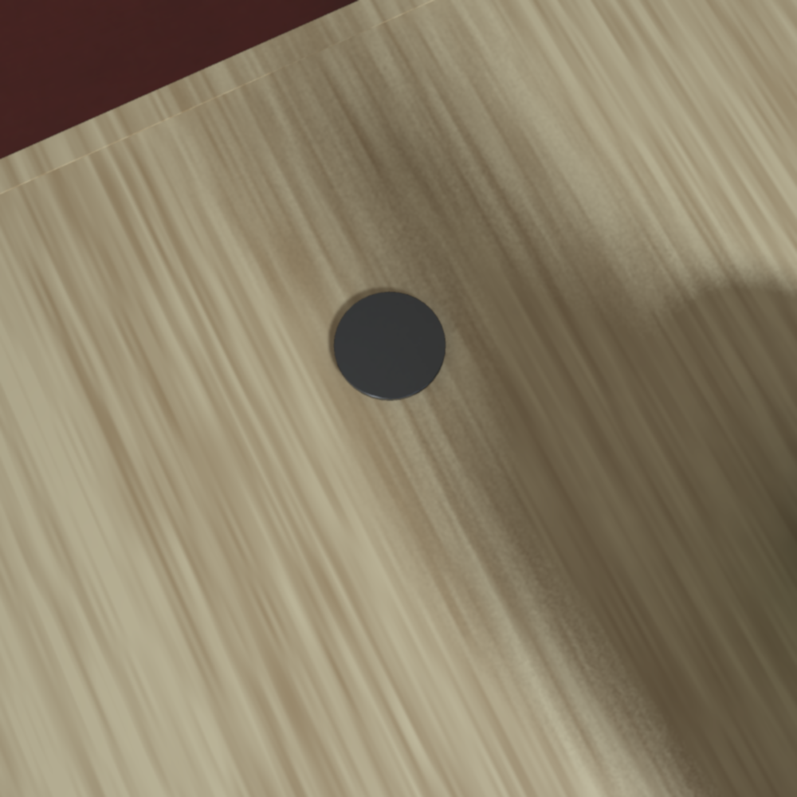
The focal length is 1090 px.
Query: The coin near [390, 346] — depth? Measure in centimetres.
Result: About 24.5cm.
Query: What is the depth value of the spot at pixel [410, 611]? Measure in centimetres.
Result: About 23.3cm.
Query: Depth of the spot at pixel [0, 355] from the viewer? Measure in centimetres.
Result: About 24.7cm.
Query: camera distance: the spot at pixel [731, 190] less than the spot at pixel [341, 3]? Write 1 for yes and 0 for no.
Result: 1
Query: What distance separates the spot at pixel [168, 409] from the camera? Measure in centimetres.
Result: About 24.4cm.
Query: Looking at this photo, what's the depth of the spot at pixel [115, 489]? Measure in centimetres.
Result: About 23.9cm.
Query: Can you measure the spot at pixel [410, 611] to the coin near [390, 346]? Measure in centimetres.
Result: About 5.9cm.
